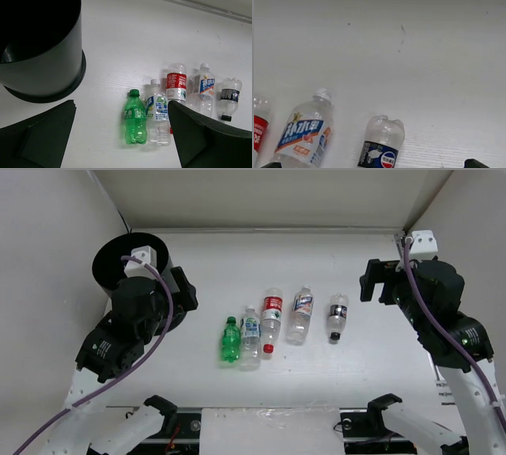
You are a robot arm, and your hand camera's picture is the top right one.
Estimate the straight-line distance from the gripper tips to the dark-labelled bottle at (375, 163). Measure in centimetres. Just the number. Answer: 31
